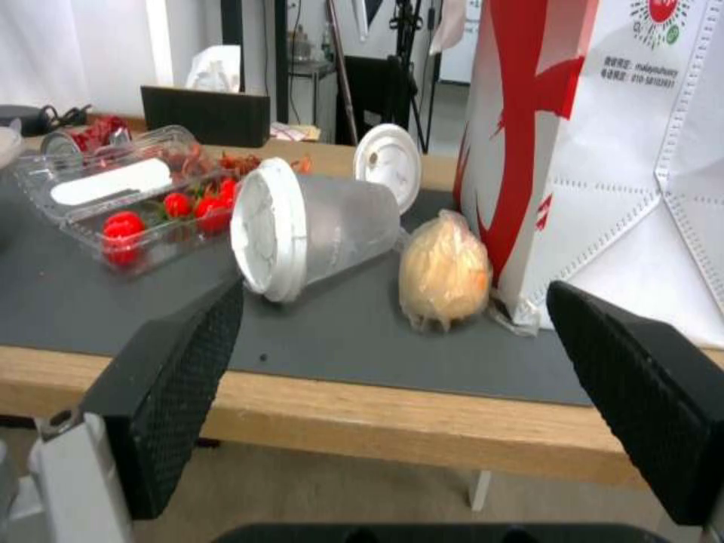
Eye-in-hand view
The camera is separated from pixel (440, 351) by 11.0 in.
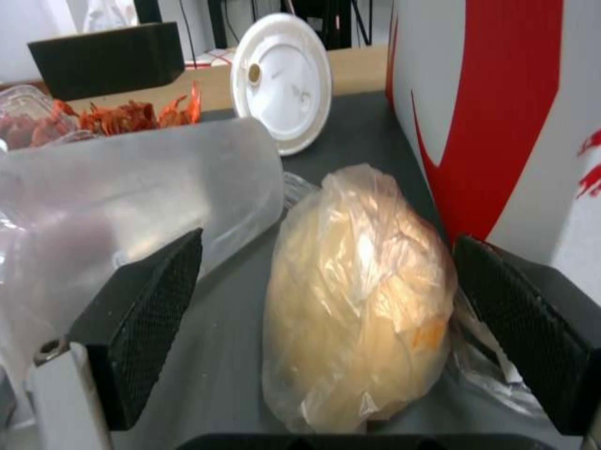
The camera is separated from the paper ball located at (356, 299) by 3.7 in.
